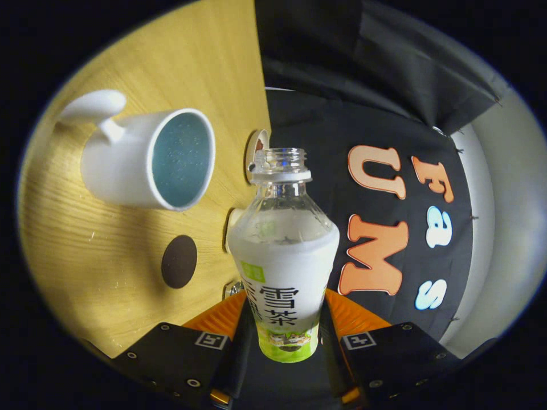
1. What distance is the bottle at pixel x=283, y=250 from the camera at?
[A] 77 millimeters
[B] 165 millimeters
A
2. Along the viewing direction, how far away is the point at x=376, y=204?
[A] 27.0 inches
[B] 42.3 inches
A
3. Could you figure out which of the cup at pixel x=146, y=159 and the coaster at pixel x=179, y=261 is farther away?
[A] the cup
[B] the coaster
B
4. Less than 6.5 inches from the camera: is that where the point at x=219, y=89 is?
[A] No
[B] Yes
A
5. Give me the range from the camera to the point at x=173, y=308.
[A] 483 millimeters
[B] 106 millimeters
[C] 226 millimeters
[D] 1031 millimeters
C
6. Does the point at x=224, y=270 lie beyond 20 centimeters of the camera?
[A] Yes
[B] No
A
